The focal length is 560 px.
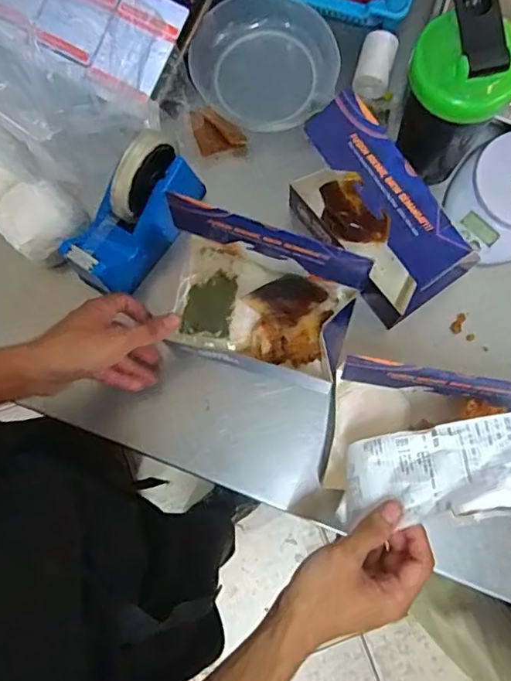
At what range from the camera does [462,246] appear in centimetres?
44.0

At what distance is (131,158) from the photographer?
517 mm

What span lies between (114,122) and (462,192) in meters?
0.357

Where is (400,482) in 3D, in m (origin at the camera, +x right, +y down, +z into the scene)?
(0.117, 0.114, 0.441)

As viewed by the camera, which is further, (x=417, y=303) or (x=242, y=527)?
(x=242, y=527)

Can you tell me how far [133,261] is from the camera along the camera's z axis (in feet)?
1.880

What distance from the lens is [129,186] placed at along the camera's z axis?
535 mm

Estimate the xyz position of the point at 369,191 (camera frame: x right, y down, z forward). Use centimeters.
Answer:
(9.7, -12.6, 46.7)

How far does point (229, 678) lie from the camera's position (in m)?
0.385

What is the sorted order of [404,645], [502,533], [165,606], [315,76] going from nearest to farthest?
[165,606]
[502,533]
[315,76]
[404,645]

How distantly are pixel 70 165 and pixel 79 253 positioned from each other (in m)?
0.103

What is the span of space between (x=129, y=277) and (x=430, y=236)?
301 millimetres

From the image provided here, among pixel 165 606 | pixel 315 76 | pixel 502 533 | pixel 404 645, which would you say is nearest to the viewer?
pixel 165 606

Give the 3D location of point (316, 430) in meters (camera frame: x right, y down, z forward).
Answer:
(0.062, 0.090, 0.556)

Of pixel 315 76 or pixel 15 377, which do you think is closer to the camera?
pixel 15 377

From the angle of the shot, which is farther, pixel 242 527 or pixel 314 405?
pixel 242 527

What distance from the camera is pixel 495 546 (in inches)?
21.19

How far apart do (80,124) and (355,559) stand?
1.490ft

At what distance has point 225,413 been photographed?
57.3 centimetres

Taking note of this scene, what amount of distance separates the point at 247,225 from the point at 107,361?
166 mm

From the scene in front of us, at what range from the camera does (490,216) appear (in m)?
0.570

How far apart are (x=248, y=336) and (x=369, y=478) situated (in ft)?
0.600

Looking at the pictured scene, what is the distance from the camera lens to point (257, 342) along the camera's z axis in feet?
1.822
